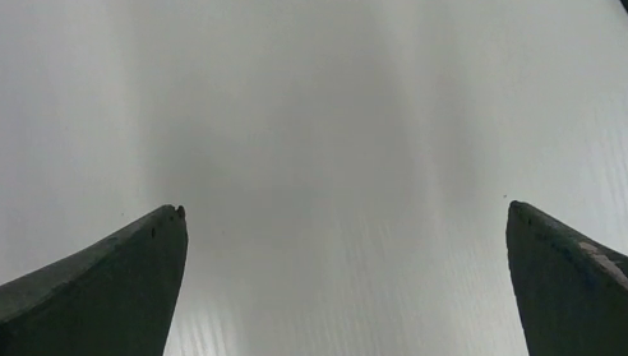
- Checking: how far is the spot at (68, 17) from the spot at (77, 3) (meters)?
- ~0.007 m.
- The spot at (77, 3) closer than 0.4 m to the lens?
- Yes.
- Depth difference? the spot at (403, 185) vs. the spot at (589, 303). (in meters)
- ~0.152 m.
- Estimate the camera's range to the spot at (195, 264). (in meters)
- ~0.240 m.
- Estimate depth: the spot at (286, 169). (in meters)
- ~0.245 m.
